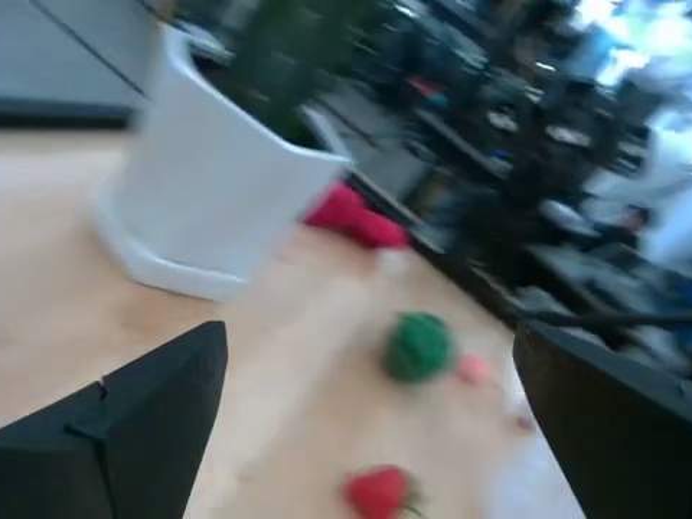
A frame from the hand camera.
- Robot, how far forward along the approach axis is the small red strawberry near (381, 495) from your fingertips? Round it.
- 4 inches
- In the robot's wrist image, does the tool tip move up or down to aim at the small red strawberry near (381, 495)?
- down
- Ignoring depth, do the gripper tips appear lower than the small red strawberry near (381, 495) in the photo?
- no
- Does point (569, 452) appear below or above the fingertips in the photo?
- below
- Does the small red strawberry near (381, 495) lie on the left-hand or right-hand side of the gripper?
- right
